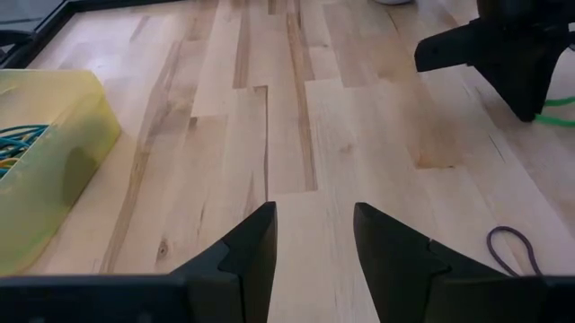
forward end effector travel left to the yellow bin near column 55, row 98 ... 211 mm
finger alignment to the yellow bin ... Left by 258 mm, up by 17 mm
